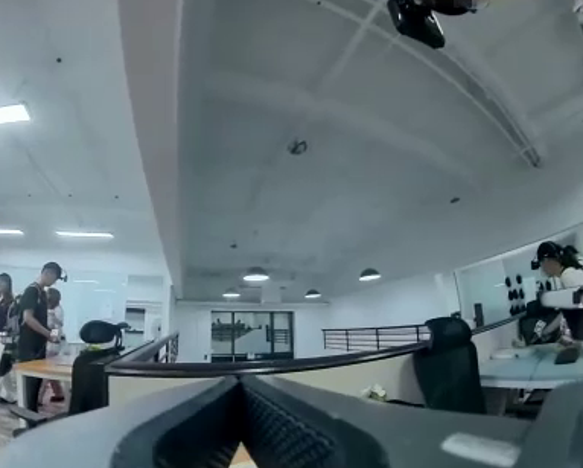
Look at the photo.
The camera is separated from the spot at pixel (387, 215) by 5.33m.
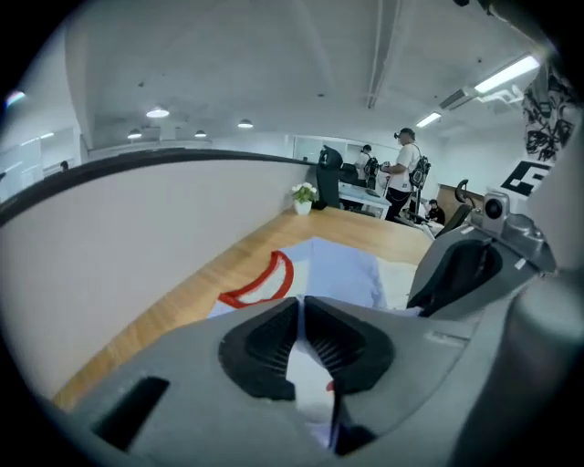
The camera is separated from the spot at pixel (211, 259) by 0.31m.
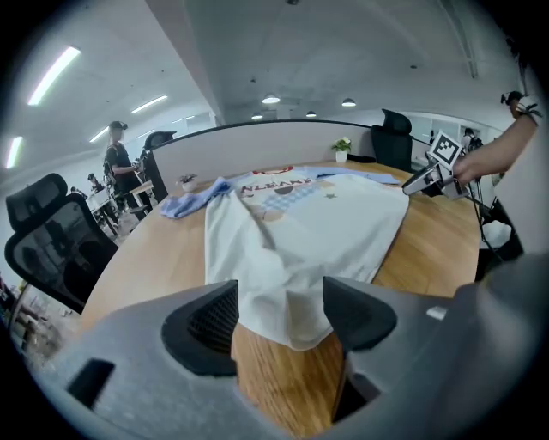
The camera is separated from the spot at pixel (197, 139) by 0.51m.
